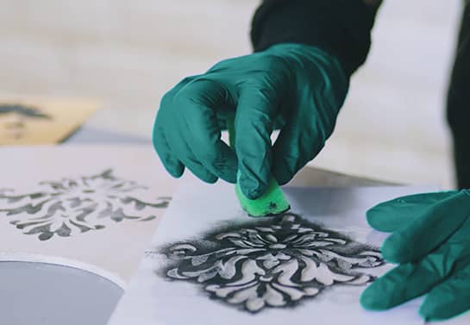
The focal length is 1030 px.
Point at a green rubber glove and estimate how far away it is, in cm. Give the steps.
Pixel: (257, 112)
Opposite edges: (157, 152), (347, 79)
Span in the image = sqrt((347 - 157)^2 + (152 - 79)^2) = 204 px
True span: about 13.5 cm
Depth = focal length * true span / span in the image = 1030 * 13.5 / 204 = 68.2 cm
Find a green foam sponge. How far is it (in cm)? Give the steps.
Pixel: (266, 199)
Opposite edges: (227, 119), (272, 215)
Span in the image = sqrt((272 - 227)^2 + (215 - 119)^2) = 106 px
True span: about 6.8 cm
Depth = focal length * true span / span in the image = 1030 * 6.8 / 106 = 66.1 cm
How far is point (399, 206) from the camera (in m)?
0.641
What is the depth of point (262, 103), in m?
0.664
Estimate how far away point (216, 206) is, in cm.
69.3
